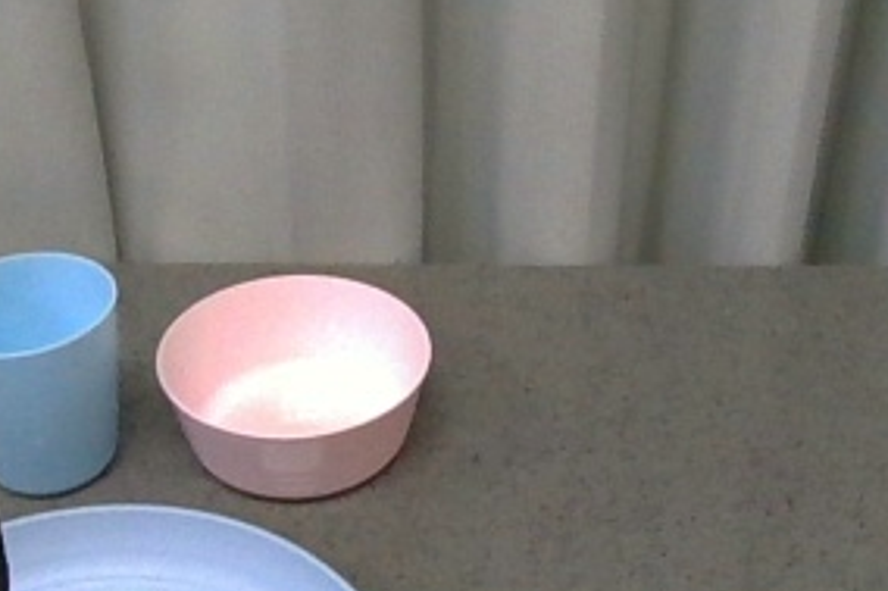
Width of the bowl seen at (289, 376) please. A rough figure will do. My estimate is 0.11 m.
